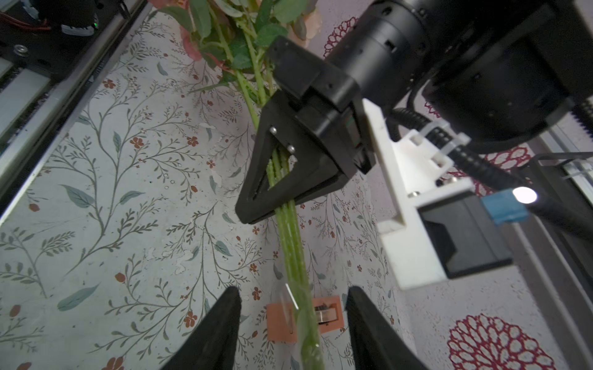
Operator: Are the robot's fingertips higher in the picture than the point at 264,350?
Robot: yes
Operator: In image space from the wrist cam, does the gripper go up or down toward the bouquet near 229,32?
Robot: up
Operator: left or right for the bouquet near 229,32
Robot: left
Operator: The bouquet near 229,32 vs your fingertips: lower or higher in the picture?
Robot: higher
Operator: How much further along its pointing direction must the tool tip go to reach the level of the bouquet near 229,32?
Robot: 7.6 inches
